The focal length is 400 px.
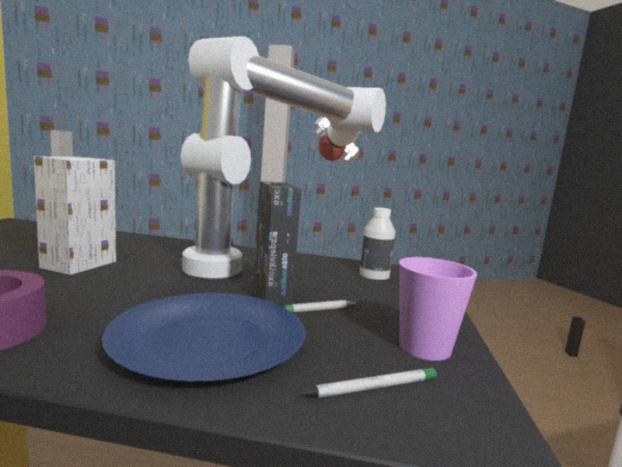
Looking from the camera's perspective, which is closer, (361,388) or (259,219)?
(361,388)

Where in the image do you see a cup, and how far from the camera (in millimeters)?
[432, 305], 412 millimeters

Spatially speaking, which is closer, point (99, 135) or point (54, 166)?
point (54, 166)

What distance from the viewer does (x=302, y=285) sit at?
64.1 cm

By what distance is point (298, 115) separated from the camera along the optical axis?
2821 mm

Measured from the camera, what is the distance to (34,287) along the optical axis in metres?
0.412

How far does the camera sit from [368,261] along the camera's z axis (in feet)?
2.321

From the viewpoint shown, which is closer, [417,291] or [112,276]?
[417,291]

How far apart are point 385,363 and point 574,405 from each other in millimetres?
1939

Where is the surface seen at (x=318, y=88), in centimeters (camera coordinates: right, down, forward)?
(1.2, -23.9, 65.1)

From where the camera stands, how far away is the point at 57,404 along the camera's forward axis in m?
0.314

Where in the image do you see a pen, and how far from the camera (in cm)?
(319, 306), 53.7 cm

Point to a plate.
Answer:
(204, 336)

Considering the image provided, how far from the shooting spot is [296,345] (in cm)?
40.6

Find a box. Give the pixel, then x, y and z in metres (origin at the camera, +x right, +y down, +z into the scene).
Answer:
[277, 241], at (-0.045, 0.011, 0.528)

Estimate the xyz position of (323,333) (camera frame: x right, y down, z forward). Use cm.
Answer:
(1.4, 12.0, 47.3)

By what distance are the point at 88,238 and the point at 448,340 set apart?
0.541 metres

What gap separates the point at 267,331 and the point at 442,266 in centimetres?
22.1

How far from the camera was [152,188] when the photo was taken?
8.471 feet

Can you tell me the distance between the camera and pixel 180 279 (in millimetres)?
617

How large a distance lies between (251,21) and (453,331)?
105.21 inches
